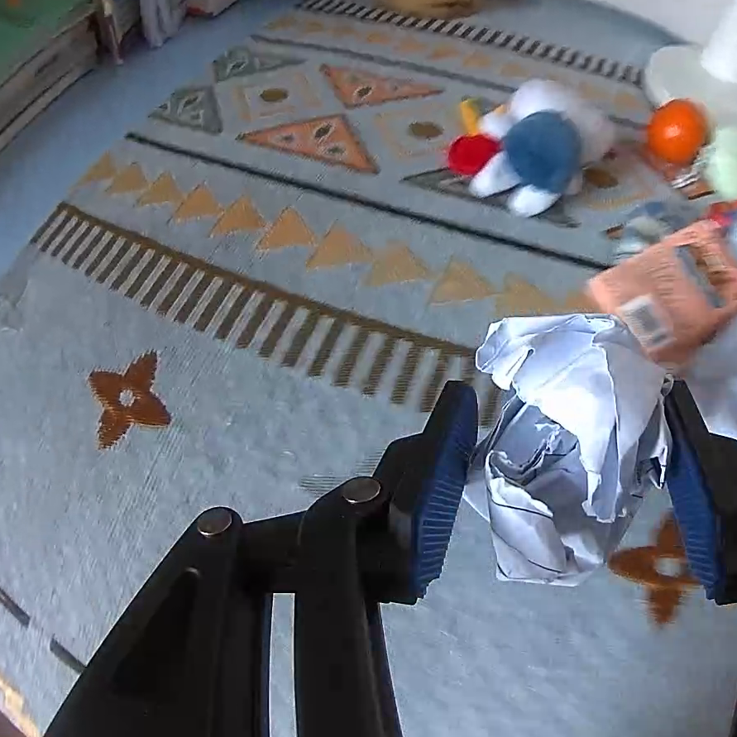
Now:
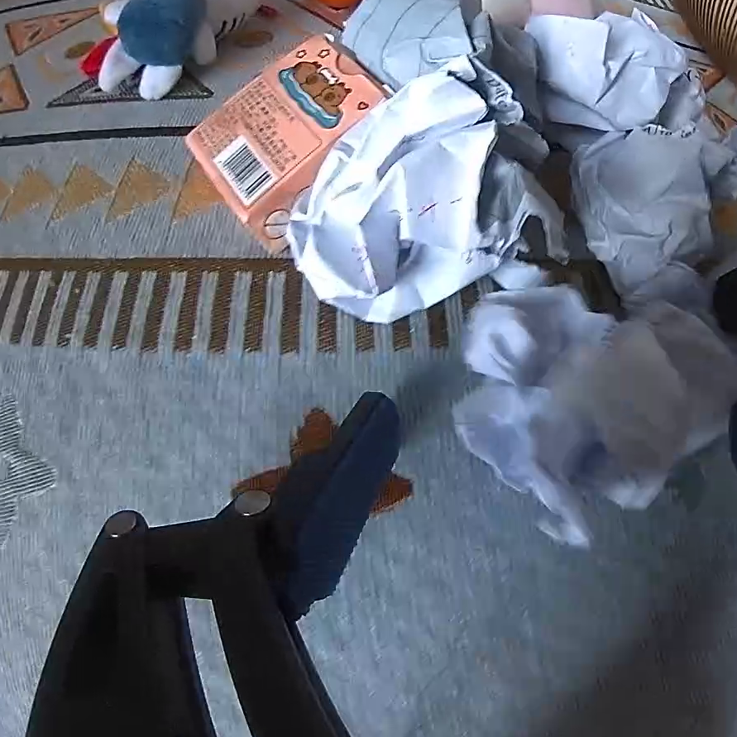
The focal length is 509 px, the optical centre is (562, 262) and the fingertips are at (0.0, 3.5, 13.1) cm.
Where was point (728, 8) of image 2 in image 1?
out of view
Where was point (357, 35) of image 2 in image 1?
out of view
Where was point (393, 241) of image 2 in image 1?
out of view
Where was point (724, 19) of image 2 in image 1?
out of view
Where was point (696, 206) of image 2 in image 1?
out of view
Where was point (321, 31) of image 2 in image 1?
[656, 184]
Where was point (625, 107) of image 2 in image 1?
out of view
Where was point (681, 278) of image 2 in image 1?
out of view
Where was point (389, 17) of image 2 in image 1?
out of view
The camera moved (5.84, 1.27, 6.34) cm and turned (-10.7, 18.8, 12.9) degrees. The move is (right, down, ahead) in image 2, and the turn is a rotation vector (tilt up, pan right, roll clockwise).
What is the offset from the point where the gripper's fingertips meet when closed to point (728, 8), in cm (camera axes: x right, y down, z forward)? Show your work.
Match in image 1: out of view, so can't triangulate
Depth ≈ 24.7 cm
Right of the camera ≈ 9.2 cm
Down from the camera ≈ -14.1 cm
From the fingertips = (right, down, depth) − fingertips = (9.2, -14.1, 24.7) − (0.0, 3.5, 13.1) = (9.2, -17.6, 11.6) cm
Between the fingers? no
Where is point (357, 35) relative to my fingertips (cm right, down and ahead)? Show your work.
Match in image 1: out of view, so can't triangulate
Depth ≈ 12.5 cm
Right of the camera ≈ -5.8 cm
Down from the camera ≈ -6.4 cm
From the fingertips = (right, down, depth) − fingertips = (-5.8, -6.4, 12.5) − (0.0, 3.5, 13.1) = (-5.8, -9.9, -0.6) cm
Between the fingers? no
